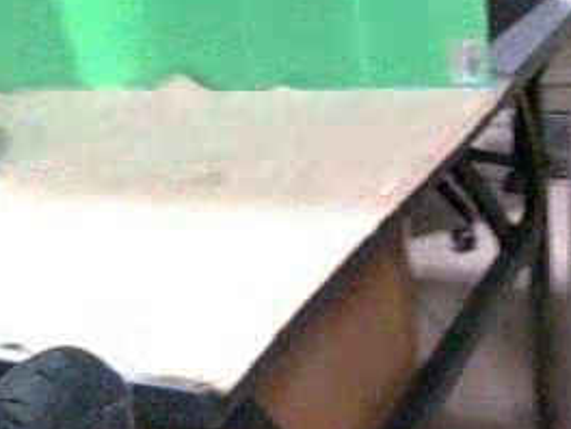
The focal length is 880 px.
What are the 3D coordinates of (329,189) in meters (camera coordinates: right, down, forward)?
(0.022, -0.012, 0.444)

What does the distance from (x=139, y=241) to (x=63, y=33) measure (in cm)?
34.9

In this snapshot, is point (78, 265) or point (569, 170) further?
point (569, 170)

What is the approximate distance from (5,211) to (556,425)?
671 mm

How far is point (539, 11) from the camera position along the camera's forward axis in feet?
2.216

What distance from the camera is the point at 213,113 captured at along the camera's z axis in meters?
0.600

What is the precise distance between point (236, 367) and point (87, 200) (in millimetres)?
211

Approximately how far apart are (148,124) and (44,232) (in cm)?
16.6

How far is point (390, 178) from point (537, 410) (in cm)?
57.4

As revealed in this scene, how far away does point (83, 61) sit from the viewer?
0.724m

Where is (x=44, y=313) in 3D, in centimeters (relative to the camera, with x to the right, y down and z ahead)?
(-10.0, 4.2, 37.1)

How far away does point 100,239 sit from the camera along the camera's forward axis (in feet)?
1.431

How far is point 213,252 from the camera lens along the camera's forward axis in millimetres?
401

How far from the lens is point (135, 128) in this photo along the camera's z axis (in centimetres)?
59.9

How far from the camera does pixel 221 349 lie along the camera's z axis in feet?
1.053

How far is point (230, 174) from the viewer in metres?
0.493

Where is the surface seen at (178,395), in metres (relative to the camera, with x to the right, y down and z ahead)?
(-0.038, 0.064, 0.306)

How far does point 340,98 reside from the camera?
0.579 meters

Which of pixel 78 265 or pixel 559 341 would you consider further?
pixel 559 341

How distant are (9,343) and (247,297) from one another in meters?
0.095
